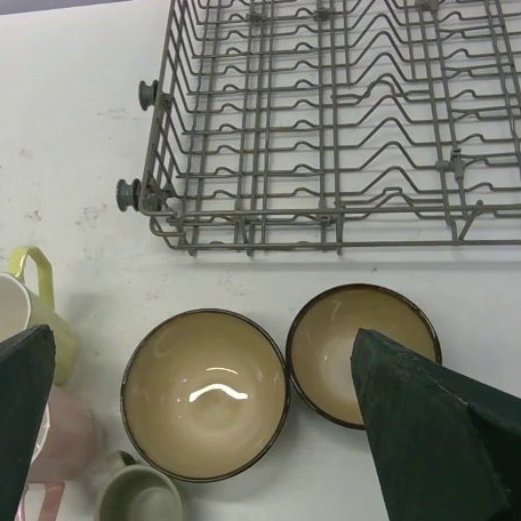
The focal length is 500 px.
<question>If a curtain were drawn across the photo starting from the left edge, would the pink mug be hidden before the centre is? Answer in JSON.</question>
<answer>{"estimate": "yes"}</answer>
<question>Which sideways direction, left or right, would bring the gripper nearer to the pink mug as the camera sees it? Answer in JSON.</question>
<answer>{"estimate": "left"}</answer>
